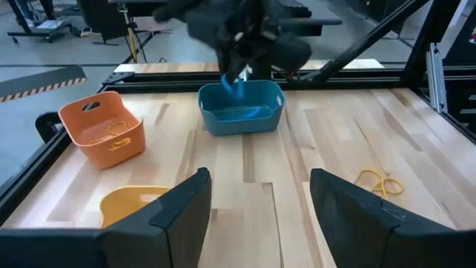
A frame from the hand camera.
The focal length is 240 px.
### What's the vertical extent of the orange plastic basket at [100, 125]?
5.8 cm

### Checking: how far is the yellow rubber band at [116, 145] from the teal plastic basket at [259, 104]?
27.9 cm

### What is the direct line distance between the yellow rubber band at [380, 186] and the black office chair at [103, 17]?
386.8 cm

